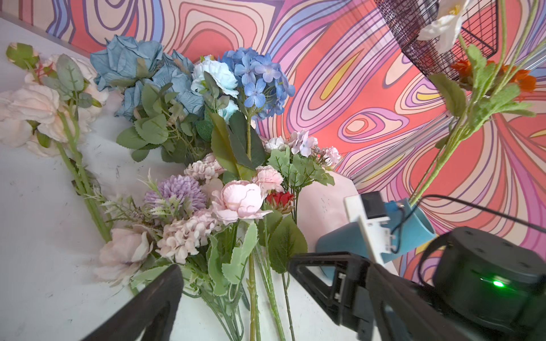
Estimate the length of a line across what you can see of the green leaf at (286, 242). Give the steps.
True span: about 6.9 cm
Opposite edges: (270, 258), (300, 230)
Span in the image = sqrt((300 - 270)^2 + (258 - 230)^2) = 41 px
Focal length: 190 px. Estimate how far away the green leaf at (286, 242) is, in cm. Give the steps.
Depth = focal length * true span / span in the image = 190 * 6.9 / 41 = 32.0 cm
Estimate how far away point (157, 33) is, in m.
0.366
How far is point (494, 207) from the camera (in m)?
0.557
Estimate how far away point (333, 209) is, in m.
0.599
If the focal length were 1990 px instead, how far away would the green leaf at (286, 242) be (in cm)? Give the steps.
Depth = focal length * true span / span in the image = 1990 * 6.9 / 41 = 334.9 cm
